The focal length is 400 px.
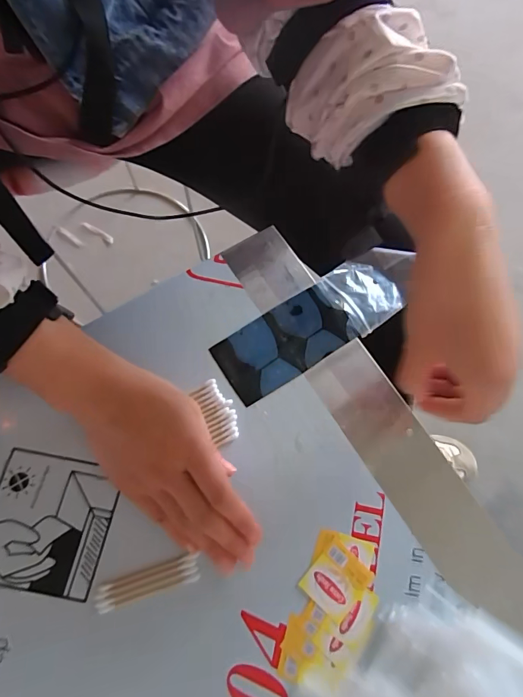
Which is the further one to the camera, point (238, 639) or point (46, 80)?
point (46, 80)

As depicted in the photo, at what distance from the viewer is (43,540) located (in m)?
0.289

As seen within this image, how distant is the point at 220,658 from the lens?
274 mm

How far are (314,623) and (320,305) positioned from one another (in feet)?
0.806

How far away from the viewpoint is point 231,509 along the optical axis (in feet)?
0.884

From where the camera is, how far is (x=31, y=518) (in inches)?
11.52

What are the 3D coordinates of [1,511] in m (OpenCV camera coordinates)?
(-0.192, 0.121, 0.293)

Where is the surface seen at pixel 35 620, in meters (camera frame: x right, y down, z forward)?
(-0.158, 0.191, 0.277)

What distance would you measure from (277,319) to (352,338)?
68 millimetres

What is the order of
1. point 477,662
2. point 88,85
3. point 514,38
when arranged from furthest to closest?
point 514,38
point 88,85
point 477,662

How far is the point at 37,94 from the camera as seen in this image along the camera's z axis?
1.028 ft

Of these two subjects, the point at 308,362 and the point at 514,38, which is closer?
the point at 308,362

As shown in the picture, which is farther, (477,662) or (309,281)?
(309,281)

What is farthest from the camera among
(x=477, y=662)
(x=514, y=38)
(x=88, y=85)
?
(x=514, y=38)

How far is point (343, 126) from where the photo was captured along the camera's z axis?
24.4 centimetres

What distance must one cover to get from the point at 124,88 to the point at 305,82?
0.557ft

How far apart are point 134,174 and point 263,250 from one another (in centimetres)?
63.2

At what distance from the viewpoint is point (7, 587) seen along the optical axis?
10.97 inches

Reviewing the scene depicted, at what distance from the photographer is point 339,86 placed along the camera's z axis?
23.4 cm

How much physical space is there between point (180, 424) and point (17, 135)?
0.884 ft

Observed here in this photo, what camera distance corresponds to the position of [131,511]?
11.62 inches

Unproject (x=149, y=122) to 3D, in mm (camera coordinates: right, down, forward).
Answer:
(-97, -195, 341)

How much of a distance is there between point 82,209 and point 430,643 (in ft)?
3.042
